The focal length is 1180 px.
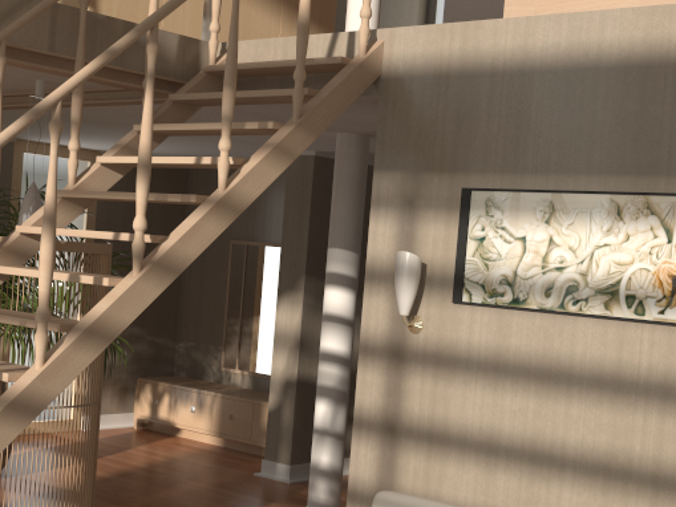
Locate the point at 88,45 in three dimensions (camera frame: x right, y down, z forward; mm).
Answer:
(-1146, -954, 5375)

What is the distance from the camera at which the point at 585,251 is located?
15.4ft

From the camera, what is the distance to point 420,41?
5248 mm

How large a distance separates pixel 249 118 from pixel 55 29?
65.0 inches

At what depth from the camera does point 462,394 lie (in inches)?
198

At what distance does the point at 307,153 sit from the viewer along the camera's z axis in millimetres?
8514

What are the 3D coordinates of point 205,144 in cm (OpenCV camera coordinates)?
(-96, -79, 852)

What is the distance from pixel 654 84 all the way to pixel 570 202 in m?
0.54

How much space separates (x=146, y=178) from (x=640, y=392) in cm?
202

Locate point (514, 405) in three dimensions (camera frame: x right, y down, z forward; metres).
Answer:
(0.72, 0.62, 4.87)

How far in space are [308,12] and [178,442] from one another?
18.3 ft

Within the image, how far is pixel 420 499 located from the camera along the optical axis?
15.2 feet

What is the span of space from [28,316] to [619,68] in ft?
8.03

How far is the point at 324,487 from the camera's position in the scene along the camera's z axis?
23.2 feet

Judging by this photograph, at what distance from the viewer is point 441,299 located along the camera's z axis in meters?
5.11

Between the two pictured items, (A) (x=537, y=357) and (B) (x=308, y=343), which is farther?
(B) (x=308, y=343)

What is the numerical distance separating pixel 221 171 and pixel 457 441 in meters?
1.53

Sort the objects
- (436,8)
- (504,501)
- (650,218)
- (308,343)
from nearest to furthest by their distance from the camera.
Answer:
(650,218) → (504,501) → (308,343) → (436,8)

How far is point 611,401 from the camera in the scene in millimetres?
4618

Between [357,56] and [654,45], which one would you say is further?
[357,56]

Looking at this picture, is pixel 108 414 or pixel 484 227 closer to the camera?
pixel 484 227

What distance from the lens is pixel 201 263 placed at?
10.6m

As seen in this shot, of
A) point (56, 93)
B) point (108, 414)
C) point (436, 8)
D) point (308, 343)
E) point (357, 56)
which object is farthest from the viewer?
point (436, 8)
